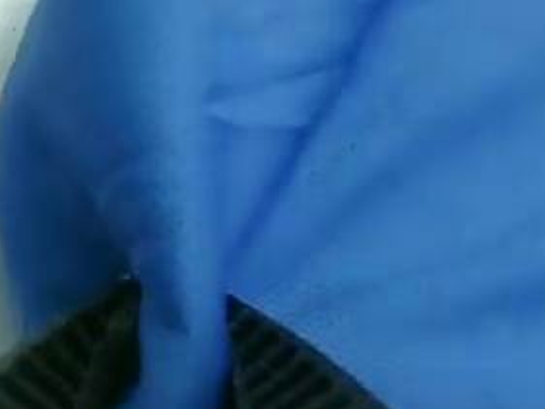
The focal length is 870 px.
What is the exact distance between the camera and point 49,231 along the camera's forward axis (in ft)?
0.47

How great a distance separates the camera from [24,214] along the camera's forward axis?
144 millimetres

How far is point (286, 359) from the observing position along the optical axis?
118 millimetres

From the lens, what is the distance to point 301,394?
0.359 feet

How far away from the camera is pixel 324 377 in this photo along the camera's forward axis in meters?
0.11

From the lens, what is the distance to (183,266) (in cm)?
12.3

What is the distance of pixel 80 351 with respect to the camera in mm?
114

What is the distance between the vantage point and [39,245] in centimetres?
14.4

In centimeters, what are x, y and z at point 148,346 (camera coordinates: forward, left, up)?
(12.3, 1.8, -2.0)

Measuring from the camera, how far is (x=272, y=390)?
11.0 cm
